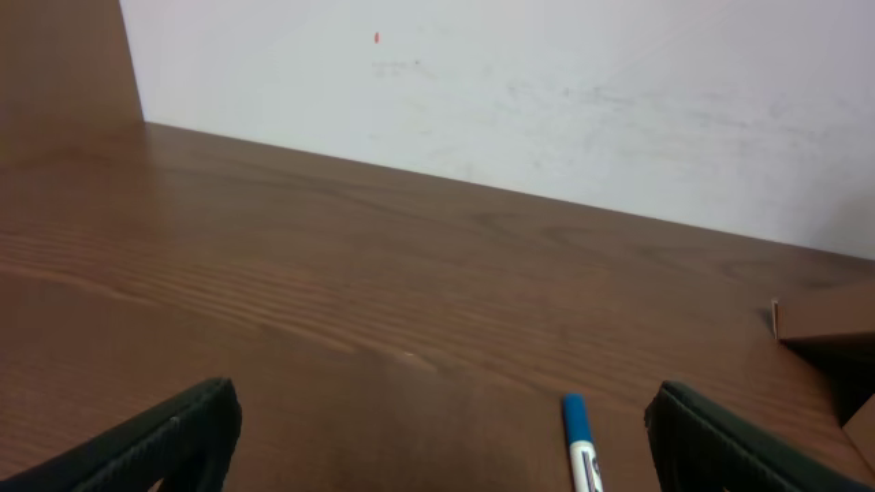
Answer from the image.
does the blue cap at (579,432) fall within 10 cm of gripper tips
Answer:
no
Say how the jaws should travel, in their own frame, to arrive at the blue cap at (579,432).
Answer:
right 0.087 m, down 0.154 m and forward 0.127 m
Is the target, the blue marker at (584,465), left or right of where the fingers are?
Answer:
right
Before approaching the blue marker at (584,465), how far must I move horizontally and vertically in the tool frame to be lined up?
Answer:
right 0.084 m and down 0.155 m
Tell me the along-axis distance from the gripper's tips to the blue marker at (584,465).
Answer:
0.104 m
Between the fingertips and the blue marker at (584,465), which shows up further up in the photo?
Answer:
the fingertips
